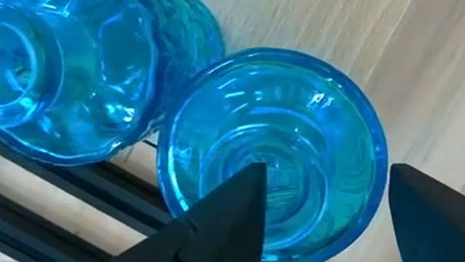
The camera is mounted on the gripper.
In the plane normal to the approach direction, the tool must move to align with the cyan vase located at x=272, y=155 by 0.016 metres left and 0.004 metres up.
